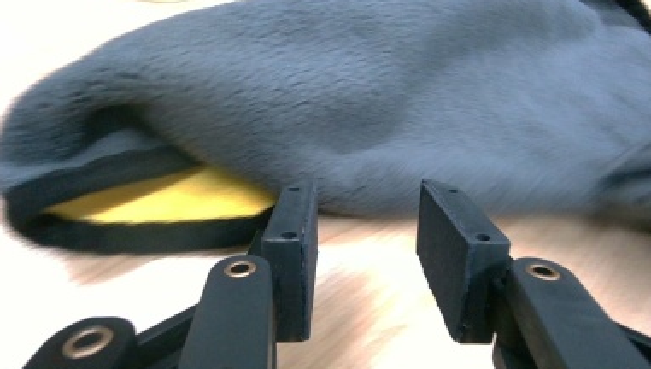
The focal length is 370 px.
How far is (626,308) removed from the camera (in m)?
0.140

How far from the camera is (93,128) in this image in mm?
106

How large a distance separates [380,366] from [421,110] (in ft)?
0.326

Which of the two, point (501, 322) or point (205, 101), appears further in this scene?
point (205, 101)

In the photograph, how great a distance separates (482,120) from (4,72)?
0.194 m

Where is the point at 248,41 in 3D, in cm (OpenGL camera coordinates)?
(-2.6, 4.8, -12.5)

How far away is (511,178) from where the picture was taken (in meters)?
0.143

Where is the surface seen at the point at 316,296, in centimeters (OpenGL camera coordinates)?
(-0.3, -3.6, -12.0)

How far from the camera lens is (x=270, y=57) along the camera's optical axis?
4.97 inches

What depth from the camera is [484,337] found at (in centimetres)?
7.5

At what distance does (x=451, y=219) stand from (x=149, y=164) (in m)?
0.099

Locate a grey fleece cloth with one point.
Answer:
(398, 113)

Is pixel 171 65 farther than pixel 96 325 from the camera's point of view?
Yes

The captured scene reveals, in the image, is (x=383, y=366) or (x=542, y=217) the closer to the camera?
(x=383, y=366)

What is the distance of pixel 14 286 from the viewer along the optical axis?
10.7cm

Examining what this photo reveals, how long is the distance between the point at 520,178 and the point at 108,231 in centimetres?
15.0

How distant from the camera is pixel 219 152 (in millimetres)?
126

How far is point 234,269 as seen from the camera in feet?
0.225
